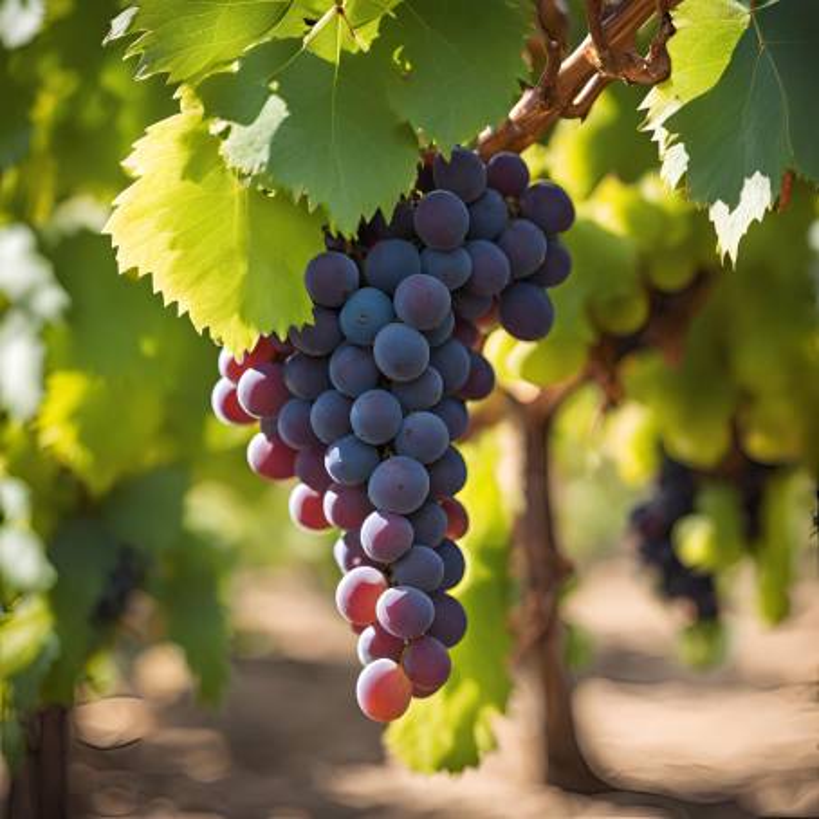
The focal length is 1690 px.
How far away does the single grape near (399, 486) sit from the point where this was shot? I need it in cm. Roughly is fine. 48 cm
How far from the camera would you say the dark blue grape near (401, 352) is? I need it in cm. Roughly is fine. 49 cm
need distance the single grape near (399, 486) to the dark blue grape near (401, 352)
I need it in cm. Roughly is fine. 4 cm
